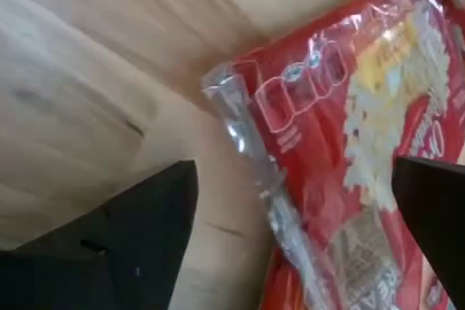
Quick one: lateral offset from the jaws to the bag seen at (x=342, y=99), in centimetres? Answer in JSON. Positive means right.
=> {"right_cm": 1.9}
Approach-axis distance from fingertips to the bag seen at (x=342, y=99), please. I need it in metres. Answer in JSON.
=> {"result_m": 0.027}
